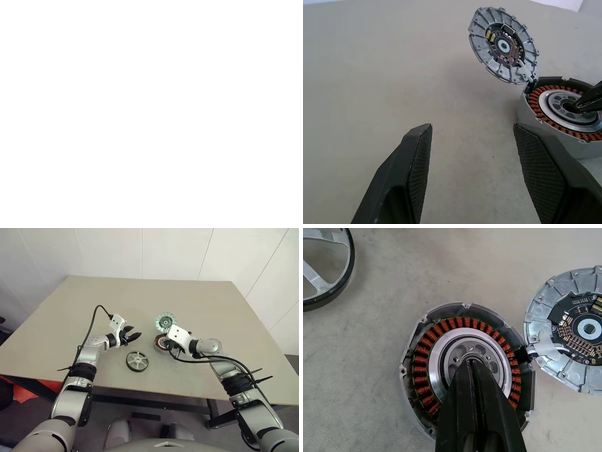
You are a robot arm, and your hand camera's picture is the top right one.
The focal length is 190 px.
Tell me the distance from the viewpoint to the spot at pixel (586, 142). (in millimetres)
141 millimeters.
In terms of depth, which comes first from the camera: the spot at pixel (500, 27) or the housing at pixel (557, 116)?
The housing at pixel (557, 116).
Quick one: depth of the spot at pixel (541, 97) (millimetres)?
182 millimeters.
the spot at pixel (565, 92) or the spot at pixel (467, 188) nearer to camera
The spot at pixel (467, 188).
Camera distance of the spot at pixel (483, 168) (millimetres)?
149 millimeters.
